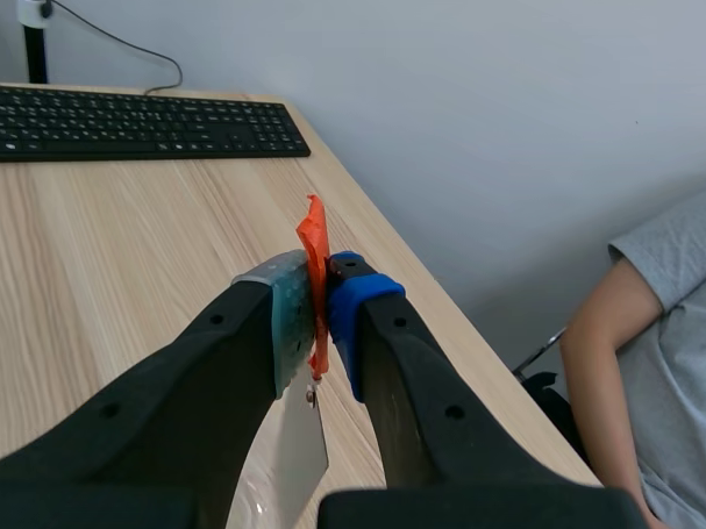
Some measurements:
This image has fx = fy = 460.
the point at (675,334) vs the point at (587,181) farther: the point at (587,181)
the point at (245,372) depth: 92 millimeters
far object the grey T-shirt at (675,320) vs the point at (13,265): the grey T-shirt at (675,320)
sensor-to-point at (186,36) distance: 716 millimeters
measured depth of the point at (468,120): 744 millimeters
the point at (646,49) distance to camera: 638 millimeters
